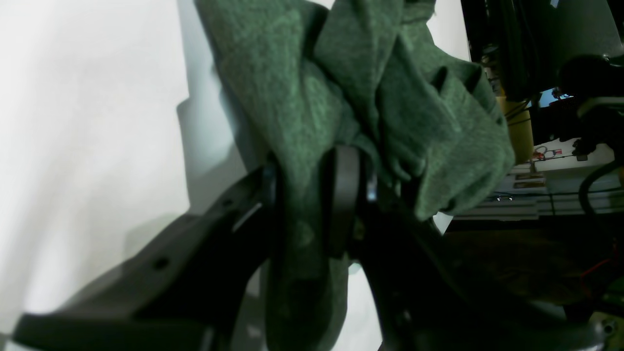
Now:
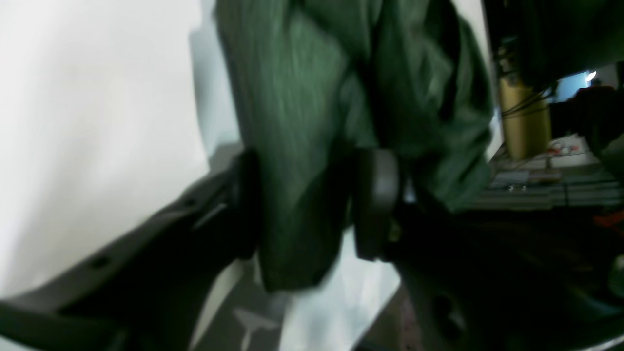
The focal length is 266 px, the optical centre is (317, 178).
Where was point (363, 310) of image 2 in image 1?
out of view
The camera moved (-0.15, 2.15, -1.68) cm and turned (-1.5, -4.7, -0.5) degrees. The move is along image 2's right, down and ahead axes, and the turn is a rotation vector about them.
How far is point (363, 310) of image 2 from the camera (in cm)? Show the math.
In image 1: out of view, so can't triangulate
Depth by eye ≈ 16.6 cm
